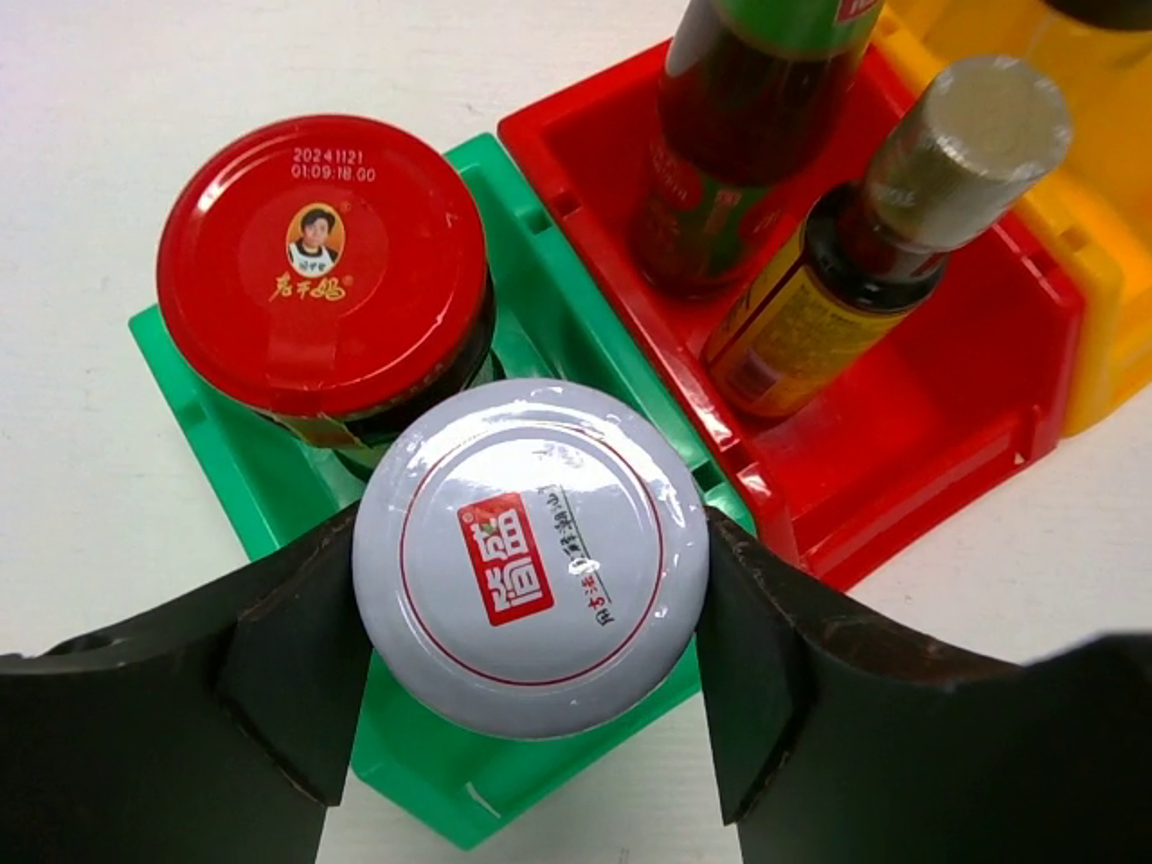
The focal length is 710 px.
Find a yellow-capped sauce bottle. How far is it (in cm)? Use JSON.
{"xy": [985, 130], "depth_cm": 12.9}
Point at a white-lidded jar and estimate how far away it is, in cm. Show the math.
Pixel: (530, 544)
Opposite edges: (530, 378), (530, 737)
Apparent size = 737 - 378 = 359 px
True size: about 6.1 cm
Depth = focal length * true size / apparent size = 710 * 6.1 / 359 = 12.1 cm
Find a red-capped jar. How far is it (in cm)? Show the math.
Pixel: (326, 279)
Opposite edges: (203, 377), (464, 185)
Apparent size = sqrt((464 - 203)^2 + (377 - 185)^2) = 324 px
True size: about 6.4 cm
Depth = focal length * true size / apparent size = 710 * 6.4 / 324 = 14.0 cm
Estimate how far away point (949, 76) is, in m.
0.132
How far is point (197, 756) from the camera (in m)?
0.072
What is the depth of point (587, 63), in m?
0.312
